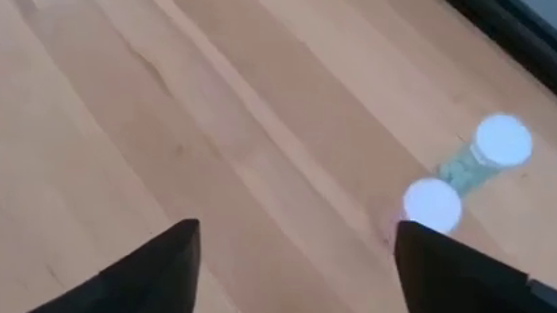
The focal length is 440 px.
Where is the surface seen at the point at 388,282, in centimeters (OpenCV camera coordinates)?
(6.3, 7.3, 25.2)

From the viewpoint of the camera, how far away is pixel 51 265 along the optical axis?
25.6cm

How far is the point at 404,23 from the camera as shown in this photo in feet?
1.027

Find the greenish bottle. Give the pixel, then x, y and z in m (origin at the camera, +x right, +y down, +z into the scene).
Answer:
(489,155), at (0.101, -0.001, 0.213)

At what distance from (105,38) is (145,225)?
143mm

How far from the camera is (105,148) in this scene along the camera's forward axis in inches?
11.10

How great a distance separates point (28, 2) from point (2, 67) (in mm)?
58

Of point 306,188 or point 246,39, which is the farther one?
point 246,39

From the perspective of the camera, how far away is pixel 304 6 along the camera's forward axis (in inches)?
12.56

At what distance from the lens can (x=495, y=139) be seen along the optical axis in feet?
0.705

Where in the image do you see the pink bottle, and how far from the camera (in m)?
(431, 206), 0.203 m

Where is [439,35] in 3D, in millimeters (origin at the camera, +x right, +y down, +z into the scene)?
(111, -84, 309)

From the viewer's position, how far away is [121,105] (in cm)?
29.3

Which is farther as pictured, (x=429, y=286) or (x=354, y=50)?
(x=354, y=50)

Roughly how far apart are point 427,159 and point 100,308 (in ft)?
0.811

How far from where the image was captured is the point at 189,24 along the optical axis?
12.39 inches

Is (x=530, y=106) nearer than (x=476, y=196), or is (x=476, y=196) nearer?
(x=476, y=196)

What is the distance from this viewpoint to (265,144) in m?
0.282
